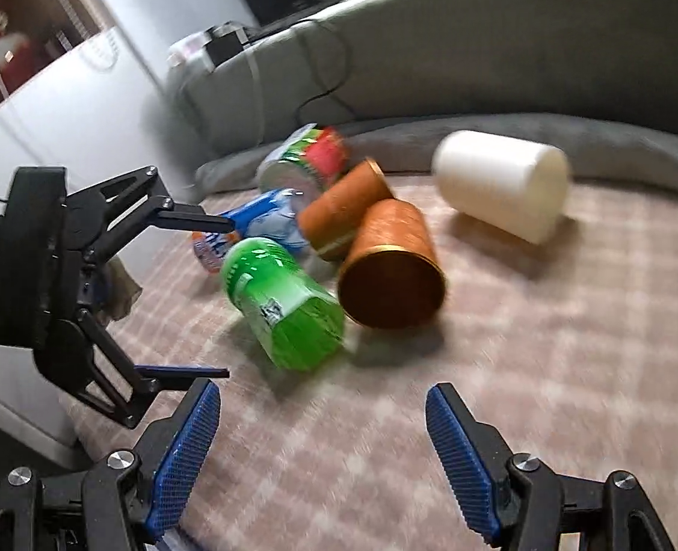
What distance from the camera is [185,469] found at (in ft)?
0.259

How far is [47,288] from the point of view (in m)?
0.154

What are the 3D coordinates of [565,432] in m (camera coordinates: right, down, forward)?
(0.121, 0.081, 0.157)

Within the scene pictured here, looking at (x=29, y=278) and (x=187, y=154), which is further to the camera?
(x=187, y=154)

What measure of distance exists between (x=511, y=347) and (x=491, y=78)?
0.261 meters

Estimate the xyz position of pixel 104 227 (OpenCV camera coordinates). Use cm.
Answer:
(-14.5, -3.1, 19.7)

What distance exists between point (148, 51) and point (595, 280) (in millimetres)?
760

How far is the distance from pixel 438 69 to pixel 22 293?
15.48 inches

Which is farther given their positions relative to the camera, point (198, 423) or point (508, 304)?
point (508, 304)

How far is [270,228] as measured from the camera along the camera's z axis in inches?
13.76

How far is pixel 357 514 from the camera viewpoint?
173 millimetres

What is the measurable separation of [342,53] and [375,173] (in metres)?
0.188

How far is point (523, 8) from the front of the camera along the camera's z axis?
23.4 centimetres

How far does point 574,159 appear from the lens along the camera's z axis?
26.8 cm

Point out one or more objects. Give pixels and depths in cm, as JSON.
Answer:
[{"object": "white cup", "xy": [504, 186], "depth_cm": 23.2}, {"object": "red-green cup", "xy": [308, 162], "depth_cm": 37.6}, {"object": "grey padded backrest", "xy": [498, 32], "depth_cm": 26.6}, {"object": "green cup", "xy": [287, 303], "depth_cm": 23.8}, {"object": "copper cup", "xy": [393, 273], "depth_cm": 28.7}]

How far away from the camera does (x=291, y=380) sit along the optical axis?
26.4 centimetres

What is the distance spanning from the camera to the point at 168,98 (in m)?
0.602

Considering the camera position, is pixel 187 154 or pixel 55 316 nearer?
pixel 55 316
